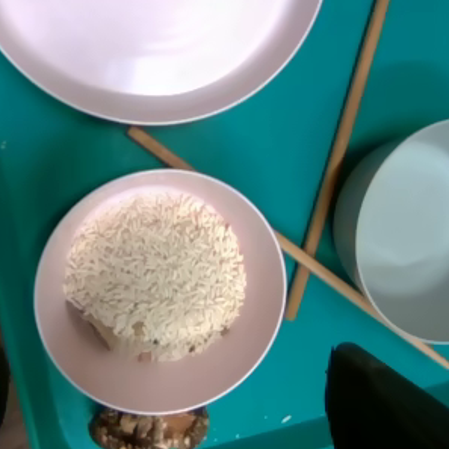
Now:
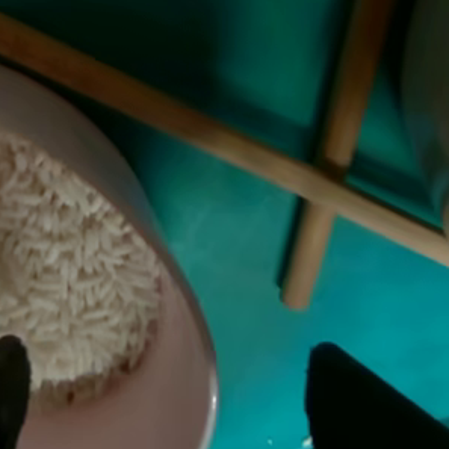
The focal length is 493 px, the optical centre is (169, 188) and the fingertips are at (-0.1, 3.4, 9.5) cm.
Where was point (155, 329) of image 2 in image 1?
[241, 310]
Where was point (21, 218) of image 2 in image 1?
[200, 253]
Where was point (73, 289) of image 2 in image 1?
[213, 286]
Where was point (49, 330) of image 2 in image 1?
[200, 303]
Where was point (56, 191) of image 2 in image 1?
[213, 245]
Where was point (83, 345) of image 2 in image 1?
[211, 313]
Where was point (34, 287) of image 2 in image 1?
[199, 283]
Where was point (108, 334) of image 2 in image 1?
[221, 310]
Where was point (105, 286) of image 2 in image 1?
[224, 287]
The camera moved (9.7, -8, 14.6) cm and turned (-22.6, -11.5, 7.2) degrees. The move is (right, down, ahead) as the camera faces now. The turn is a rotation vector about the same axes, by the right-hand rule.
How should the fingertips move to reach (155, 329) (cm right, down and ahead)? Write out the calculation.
Match in image 1: (241, 310)
Lens distortion: small
Without the rotation = (241, 310) rotated by (22.6, 11.5, -7.2) degrees = (349, 97)
Shift in y = 97 - 329 = -232 px
Pixels from centre = 97 - 188 = -91 px
Depth = (focal length * move down - pixels from centre * move ahead) / shift = (493 * (-8) - (-91) * 14.6) / (-232) = (-3944 - (-1328.6)) / (-232) = -2615.4 / (-232) = 11.3 cm
Right of the camera = (x - centre x) * depth / focal length = (155 - 169) * 11.3 / 493 = -0.3 cm
Down from the camera = (y - centre y) * depth / focal length = (329 - 188) * 11.3 / 493 = 3.2 cm
From the fingertips = (right, down, depth) - fingertips = (-0.3, 3.2, 11.3) - (-0.1, 3.4, 9.5) = (-0.2, -0.2, 1.8) cm
Would closing now pinch that exact spot? no
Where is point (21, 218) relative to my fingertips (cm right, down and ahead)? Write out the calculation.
Match in image 1: (200, 253)
Lens distortion: small
Without the rotation = (200, 253) rotated by (22.6, 11.5, -7.2) degrees = (301, 42)
Shift in x = 301 - 21 = 280 px
Pixels from centre = 301 - 169 = 132 px
Depth = (focal length * move right - pixels from centre * move ahead) / shift = (493 * 9.7 - 132 * 14.6) / 280 = (4782.1 - 1927.2) / 280 = 2854.9 / 280 = 10.2 cm
Right of the camera = (x - centre x) * depth / focal length = (21 - 169) * 10.2 / 493 = -3.1 cm
Down from the camera = (y - centre y) * depth / focal length = (218 - 188) * 10.2 / 493 = 0.6 cm
From the fingertips = (right, down, depth) - fingertips = (-3.1, 0.6, 10.2) - (-0.1, 3.4, 9.5) = (-3.0, -2.8, 0.7) cm
Would closing now pinch that exact spot? no
